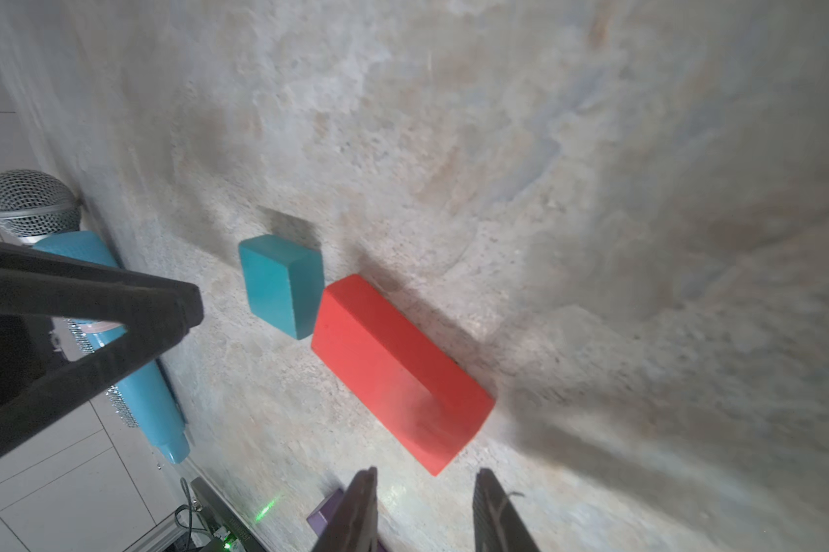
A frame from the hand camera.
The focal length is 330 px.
Q1. remaining fingertip advance to the lengthwise red block located at <429, 403> in centimeters? Round it.
A1. around 1 cm

Q2. how should the end effector move to reach the teal block located at <281, 268>, relative to itself
(in centimeters) Round it.
A2. left: 5 cm, then up: 4 cm, then forward: 4 cm

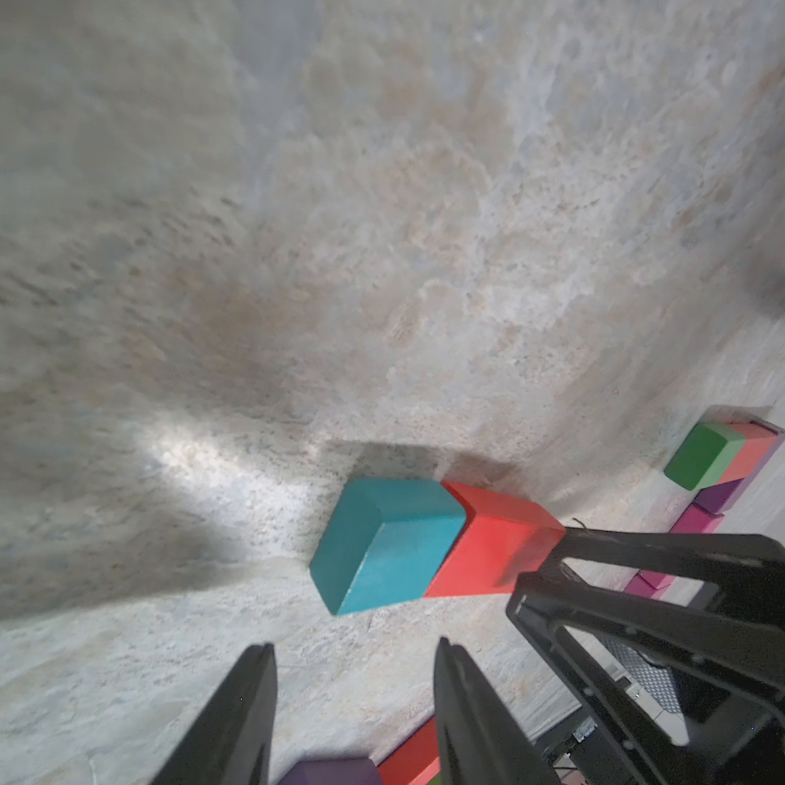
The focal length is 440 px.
Q3. remaining fingertip advance to the green block located at <700, 462> in centimeters? Round it.
A3. around 12 cm

Q4. how should the end effector move to reach the teal block located at <395, 524>, relative to itself
(in centimeters) Round it.
A4. right: 1 cm, then up: 2 cm, then forward: 1 cm

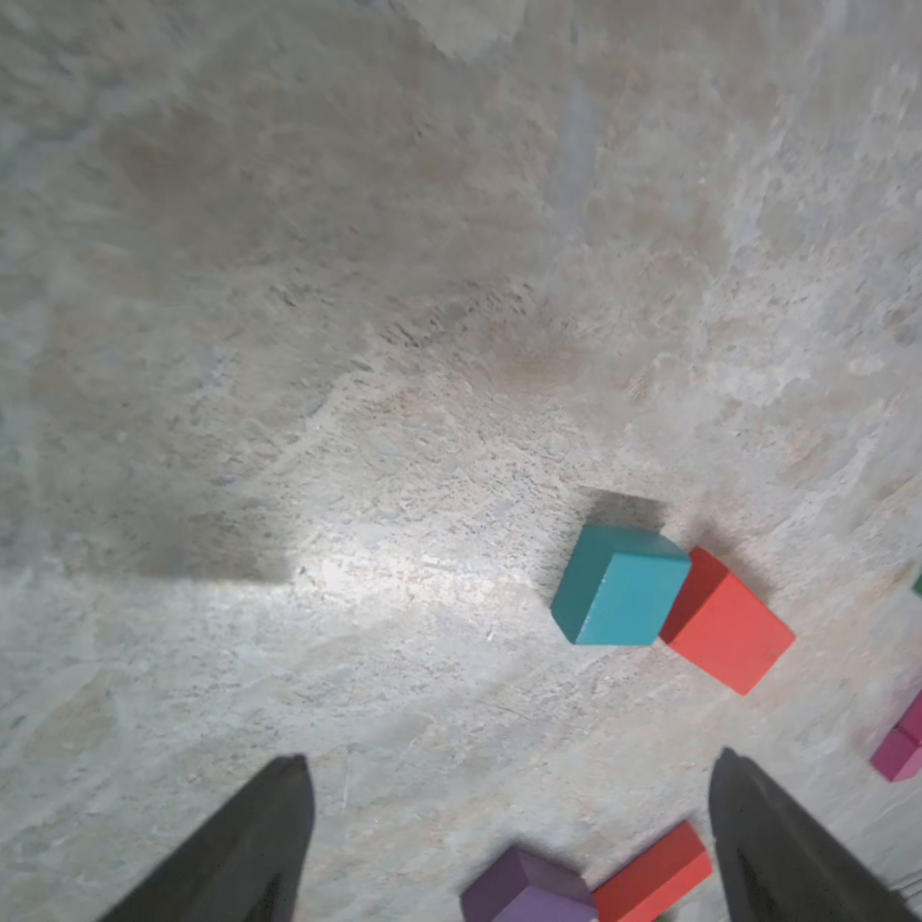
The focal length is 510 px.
Q5. remaining fingertip advance to the teal block located at <623, 578> in centimeters? Round it.
A5. around 5 cm

Q6. how should the end effector move to reach the purple block located at <526, 888>, relative to itself
(in centimeters) Round it.
A6. right: 0 cm, then down: 12 cm, then forward: 4 cm

